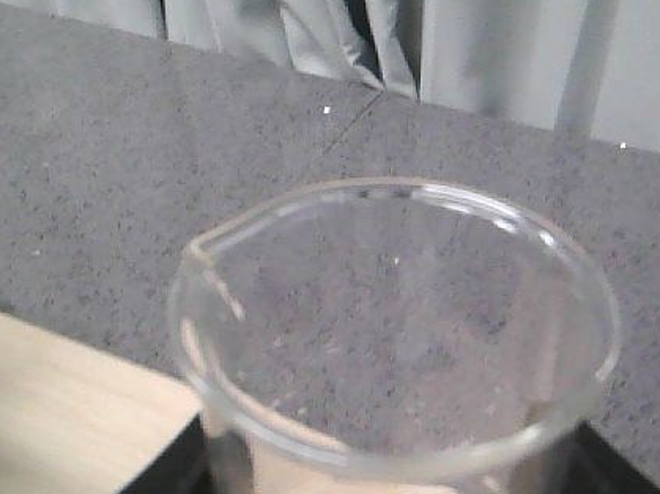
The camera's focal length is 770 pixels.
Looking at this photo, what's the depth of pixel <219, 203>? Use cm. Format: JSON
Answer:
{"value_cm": 48.0}
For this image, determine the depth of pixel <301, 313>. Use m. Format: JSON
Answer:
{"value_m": 0.126}
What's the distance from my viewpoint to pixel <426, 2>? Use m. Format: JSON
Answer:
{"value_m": 0.537}
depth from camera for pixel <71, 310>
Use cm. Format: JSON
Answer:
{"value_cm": 40.5}
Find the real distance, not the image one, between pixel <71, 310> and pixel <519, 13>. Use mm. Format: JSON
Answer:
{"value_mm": 352}
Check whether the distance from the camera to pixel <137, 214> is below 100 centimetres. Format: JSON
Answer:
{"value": true}
